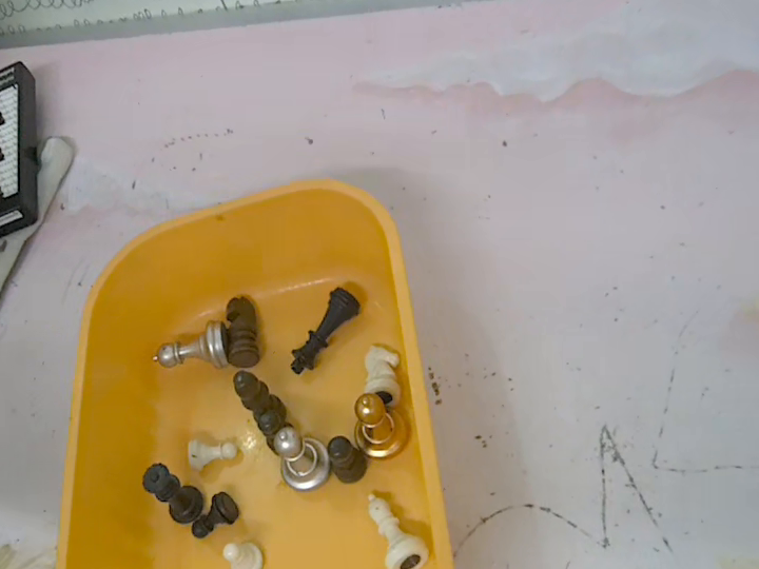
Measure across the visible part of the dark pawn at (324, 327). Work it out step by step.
Real size: about 4.7 cm
Edges: (292, 367), (351, 294)
Size in pixels = sqrt((351 - 292)^2 + (367 - 294)^2) = 94 px
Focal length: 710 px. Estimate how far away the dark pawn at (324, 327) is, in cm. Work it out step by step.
Depth = focal length * real size / size in pixels = 710 * 4.7 / 94 = 35.5 cm
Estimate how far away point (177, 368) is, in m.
0.402
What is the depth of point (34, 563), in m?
0.384
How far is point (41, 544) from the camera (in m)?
0.388
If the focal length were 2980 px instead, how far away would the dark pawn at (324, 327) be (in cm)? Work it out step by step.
Depth = focal length * real size / size in pixels = 2980 * 4.7 / 94 = 149.0 cm
